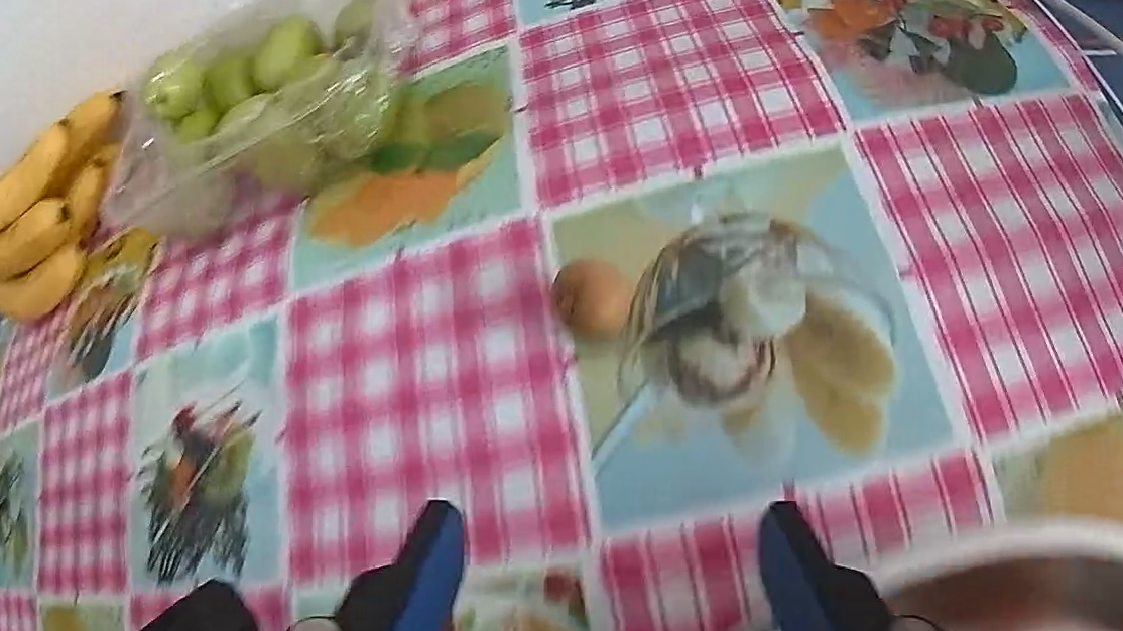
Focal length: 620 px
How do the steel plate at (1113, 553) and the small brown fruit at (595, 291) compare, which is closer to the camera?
Should be the steel plate.
